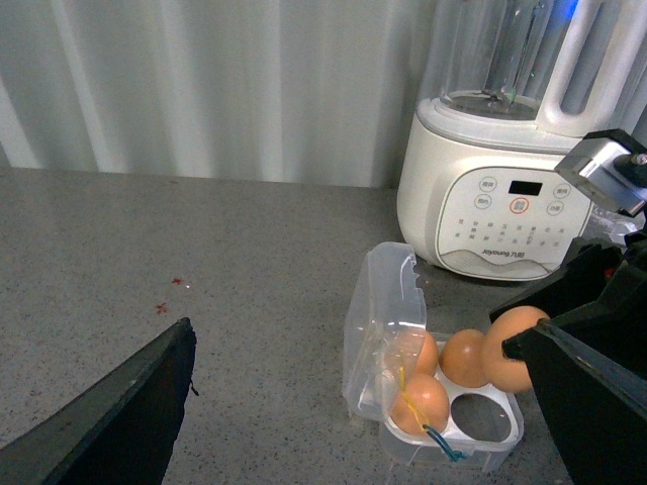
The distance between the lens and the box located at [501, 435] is twenty-eight centimetres.
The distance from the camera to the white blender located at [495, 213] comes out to forty-two centimetres.
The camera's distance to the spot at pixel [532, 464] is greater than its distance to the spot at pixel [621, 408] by twenty-three centimetres.
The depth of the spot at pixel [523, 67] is forty-six centimetres.
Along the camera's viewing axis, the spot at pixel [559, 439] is nine centimetres out.
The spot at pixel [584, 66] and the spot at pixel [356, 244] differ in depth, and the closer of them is the spot at pixel [584, 66].
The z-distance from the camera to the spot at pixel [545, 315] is twenty-five centimetres.
